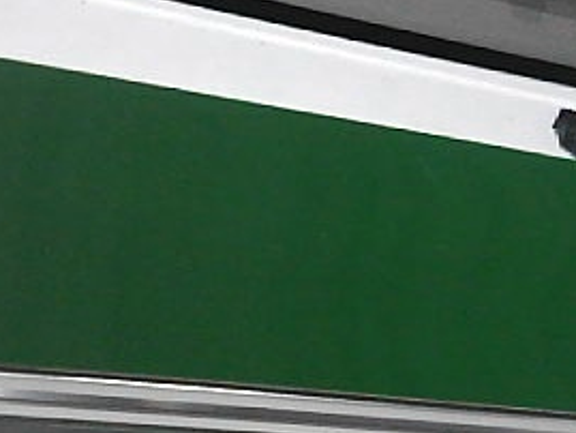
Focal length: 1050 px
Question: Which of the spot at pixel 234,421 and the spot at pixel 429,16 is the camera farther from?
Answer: The spot at pixel 429,16

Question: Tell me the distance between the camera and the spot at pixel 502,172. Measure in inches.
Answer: 17.8 in

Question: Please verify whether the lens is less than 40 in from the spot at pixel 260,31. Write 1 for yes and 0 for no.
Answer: 1

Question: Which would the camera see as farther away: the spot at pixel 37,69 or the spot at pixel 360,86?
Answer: The spot at pixel 360,86

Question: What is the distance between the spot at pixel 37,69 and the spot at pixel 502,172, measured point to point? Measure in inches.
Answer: 7.6 in

